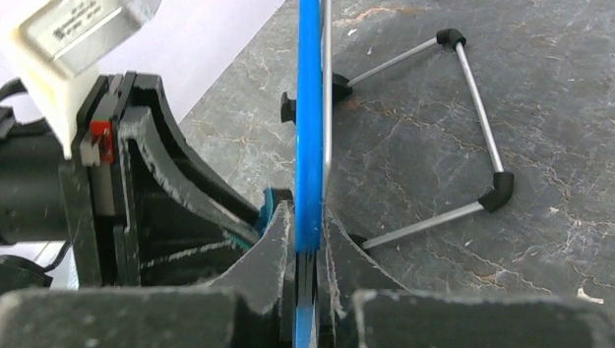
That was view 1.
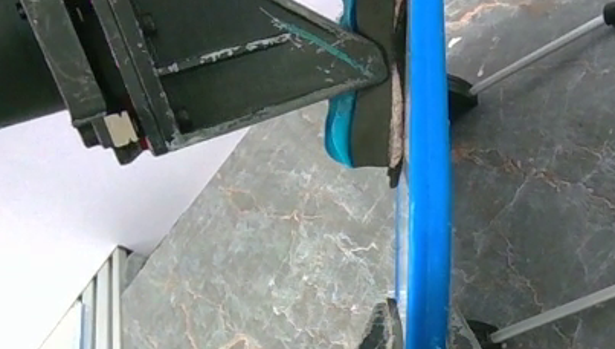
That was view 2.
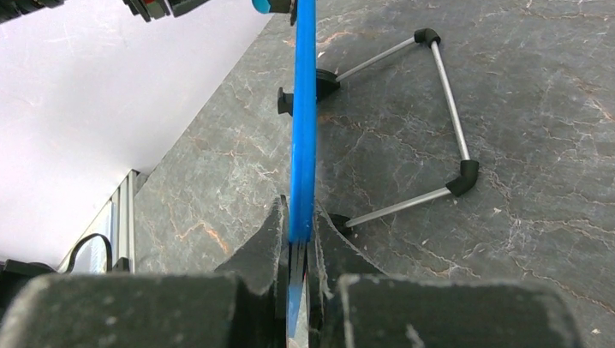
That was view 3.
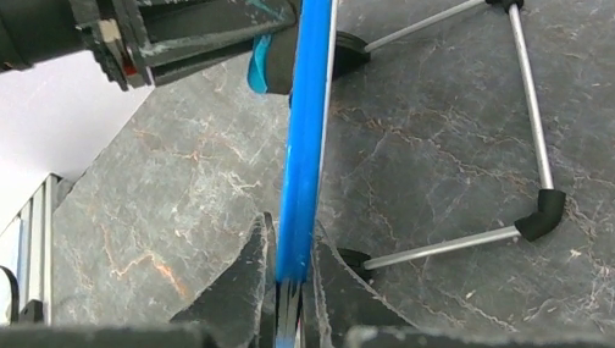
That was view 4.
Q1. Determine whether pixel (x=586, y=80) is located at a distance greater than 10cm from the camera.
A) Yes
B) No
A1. A

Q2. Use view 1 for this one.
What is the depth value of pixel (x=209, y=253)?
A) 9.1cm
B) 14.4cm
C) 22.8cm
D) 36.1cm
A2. C

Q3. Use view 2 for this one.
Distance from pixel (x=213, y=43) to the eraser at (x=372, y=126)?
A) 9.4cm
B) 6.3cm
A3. B

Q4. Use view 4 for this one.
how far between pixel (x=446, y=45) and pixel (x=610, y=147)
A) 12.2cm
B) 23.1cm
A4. A

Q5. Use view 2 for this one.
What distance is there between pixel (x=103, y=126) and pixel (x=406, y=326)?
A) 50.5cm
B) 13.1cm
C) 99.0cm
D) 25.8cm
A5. B

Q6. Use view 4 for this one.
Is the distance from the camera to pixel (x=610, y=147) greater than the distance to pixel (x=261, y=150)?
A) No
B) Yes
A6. A

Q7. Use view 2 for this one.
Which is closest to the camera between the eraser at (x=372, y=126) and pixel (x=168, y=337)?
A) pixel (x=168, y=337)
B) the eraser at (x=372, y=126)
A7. B

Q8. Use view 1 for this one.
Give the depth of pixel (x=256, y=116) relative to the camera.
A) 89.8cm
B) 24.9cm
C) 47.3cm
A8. C

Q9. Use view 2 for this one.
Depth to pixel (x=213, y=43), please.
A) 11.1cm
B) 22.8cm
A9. B

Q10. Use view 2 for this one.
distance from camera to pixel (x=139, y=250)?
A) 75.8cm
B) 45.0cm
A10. A

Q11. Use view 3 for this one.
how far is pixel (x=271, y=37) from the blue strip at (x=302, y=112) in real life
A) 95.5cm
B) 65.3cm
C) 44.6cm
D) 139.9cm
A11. C

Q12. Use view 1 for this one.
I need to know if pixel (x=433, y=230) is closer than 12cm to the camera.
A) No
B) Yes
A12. A

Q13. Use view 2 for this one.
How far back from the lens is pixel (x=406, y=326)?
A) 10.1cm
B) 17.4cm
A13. A

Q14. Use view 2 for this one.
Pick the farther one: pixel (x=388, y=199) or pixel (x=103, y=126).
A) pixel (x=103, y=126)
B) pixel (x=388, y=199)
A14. B

